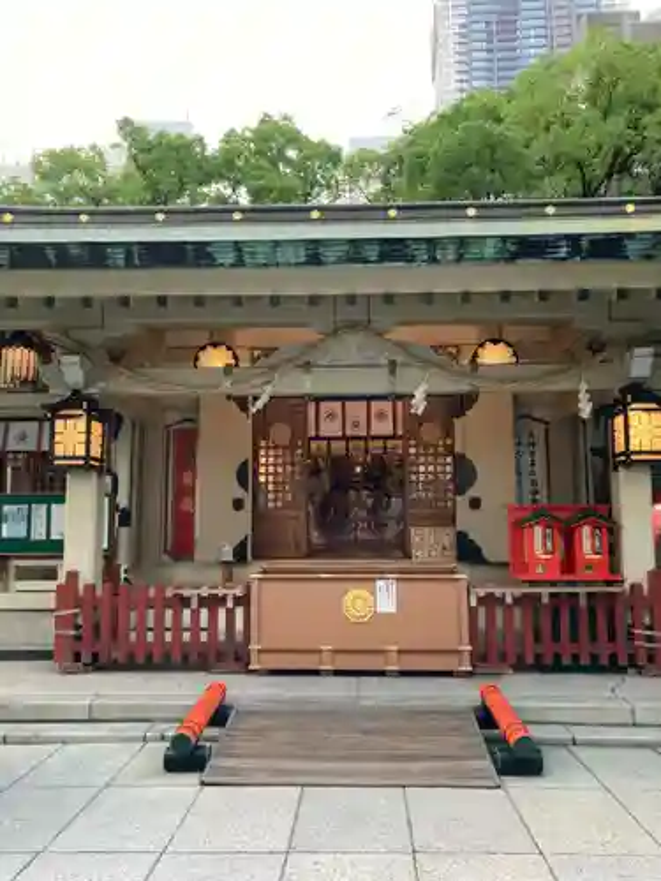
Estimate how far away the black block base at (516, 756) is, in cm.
530.9
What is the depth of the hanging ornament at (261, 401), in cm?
830.9
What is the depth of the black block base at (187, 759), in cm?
538.3
